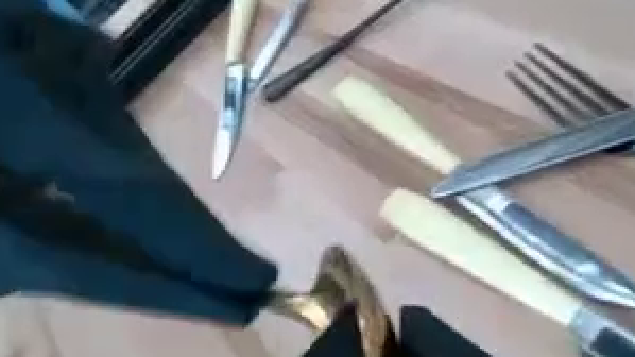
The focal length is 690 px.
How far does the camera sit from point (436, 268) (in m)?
0.291

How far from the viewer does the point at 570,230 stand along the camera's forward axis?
26.5cm

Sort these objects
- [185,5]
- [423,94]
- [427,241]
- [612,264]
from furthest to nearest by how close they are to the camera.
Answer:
[185,5] > [423,94] > [427,241] > [612,264]

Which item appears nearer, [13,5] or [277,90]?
[13,5]

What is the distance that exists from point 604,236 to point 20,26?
0.691ft

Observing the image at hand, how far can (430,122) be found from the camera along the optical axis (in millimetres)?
348

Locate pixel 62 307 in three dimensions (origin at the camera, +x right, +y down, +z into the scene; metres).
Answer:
(-0.161, 0.082, 0.434)

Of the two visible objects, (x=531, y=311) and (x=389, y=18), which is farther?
(x=389, y=18)

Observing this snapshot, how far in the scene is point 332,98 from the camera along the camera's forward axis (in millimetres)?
409

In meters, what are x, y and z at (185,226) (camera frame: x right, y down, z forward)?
(-0.026, 0.010, 0.137)

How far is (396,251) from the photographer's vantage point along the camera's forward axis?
0.309 metres

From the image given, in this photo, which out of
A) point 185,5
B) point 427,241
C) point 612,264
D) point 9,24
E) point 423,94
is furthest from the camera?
point 185,5

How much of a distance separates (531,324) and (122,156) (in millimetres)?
174

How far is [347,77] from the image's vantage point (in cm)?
40.0

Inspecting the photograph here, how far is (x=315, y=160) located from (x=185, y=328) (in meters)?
0.114

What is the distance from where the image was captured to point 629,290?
236 mm

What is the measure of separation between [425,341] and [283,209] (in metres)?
0.285

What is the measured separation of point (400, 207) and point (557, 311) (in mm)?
93

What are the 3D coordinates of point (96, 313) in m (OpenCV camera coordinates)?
(-0.132, 0.081, 0.409)

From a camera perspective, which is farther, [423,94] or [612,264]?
[423,94]

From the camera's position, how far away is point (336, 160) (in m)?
0.372

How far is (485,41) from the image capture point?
363 millimetres

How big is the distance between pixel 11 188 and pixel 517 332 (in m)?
0.184
